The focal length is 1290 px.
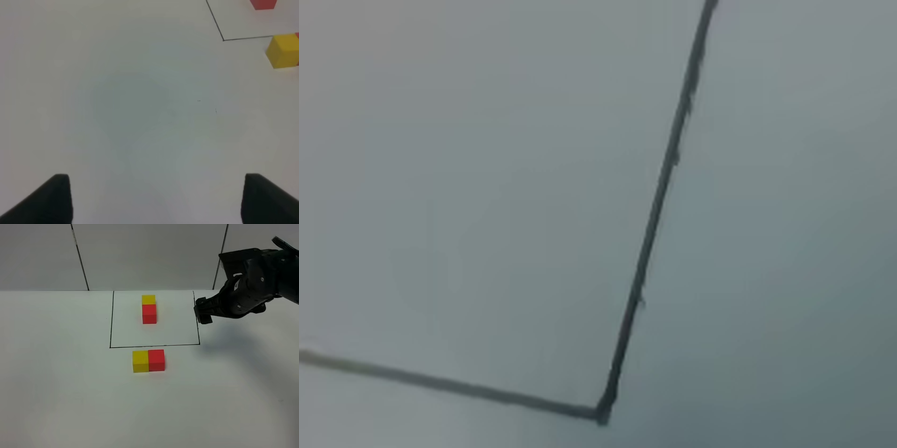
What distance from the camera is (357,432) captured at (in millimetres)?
261

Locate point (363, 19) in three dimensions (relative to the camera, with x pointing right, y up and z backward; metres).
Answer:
(-0.049, 0.043, -0.280)

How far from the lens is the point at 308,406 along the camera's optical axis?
263mm

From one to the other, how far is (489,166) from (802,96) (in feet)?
0.219

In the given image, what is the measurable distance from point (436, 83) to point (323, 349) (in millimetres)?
60

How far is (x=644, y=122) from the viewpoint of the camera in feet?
0.891

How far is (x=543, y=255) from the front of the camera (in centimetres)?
26.7

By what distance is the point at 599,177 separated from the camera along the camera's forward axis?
27.0 cm

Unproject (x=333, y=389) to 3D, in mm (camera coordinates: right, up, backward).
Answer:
(-53, -34, -263)

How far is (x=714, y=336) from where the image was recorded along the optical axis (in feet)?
0.856

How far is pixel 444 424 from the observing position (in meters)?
0.260

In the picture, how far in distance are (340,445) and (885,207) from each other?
121mm

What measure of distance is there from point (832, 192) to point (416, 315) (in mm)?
89

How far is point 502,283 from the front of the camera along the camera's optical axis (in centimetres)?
26.6

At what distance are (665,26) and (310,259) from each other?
89 millimetres

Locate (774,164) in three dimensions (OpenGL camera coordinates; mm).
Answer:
(37, 12, -268)

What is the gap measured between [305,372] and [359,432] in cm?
1.7

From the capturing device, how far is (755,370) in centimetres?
25.9
